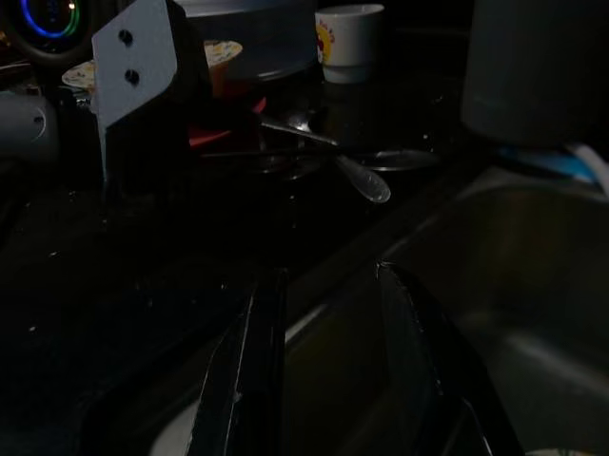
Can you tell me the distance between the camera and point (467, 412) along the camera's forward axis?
2.53 inches

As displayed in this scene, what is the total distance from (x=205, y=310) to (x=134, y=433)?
0.209 ft

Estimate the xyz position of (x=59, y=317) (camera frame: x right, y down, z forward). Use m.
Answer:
(-0.134, 0.053, 0.206)

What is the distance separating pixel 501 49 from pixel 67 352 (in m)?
0.35

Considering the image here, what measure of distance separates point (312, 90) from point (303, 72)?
64 millimetres

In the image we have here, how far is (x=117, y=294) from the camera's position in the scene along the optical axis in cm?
21.8

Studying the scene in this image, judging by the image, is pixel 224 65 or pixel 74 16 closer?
pixel 224 65

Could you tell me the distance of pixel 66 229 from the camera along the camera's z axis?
0.28 m

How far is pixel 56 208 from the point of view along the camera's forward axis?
0.31 meters

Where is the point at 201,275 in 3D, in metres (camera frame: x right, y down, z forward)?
(-0.062, 0.032, 0.228)

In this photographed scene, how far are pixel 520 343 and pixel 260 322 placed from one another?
0.40 metres

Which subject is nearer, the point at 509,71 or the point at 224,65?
the point at 509,71

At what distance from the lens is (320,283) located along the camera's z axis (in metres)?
0.24

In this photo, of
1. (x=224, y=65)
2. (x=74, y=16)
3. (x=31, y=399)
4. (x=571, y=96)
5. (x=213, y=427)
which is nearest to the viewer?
(x=213, y=427)

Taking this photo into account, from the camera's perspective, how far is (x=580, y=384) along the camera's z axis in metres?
0.36

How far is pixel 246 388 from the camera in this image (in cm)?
6.6

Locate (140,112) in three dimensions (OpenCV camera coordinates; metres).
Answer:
(-0.079, -0.052, 0.182)

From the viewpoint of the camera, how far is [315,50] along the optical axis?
545mm

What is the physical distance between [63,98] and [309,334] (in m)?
0.20

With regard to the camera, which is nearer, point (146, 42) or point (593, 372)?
point (146, 42)

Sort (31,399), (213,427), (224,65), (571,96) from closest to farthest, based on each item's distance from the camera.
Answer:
(213,427)
(31,399)
(571,96)
(224,65)

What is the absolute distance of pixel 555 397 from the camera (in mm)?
362

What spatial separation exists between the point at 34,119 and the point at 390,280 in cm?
20.1
